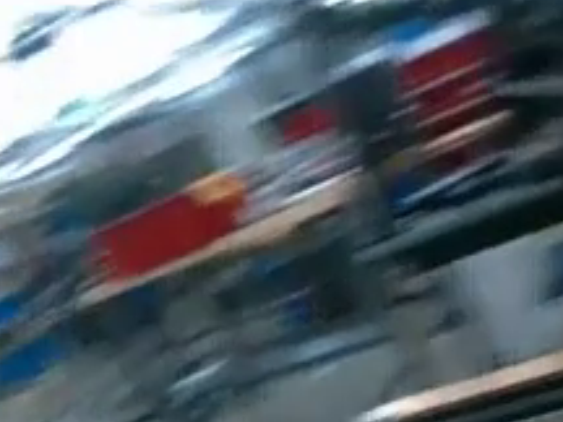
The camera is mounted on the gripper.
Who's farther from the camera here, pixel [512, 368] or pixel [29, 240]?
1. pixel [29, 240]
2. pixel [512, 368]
1
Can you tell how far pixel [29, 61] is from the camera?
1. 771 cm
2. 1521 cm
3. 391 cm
3
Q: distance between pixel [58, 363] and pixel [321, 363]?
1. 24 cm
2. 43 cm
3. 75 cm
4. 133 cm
4
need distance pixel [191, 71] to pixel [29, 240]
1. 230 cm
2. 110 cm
2
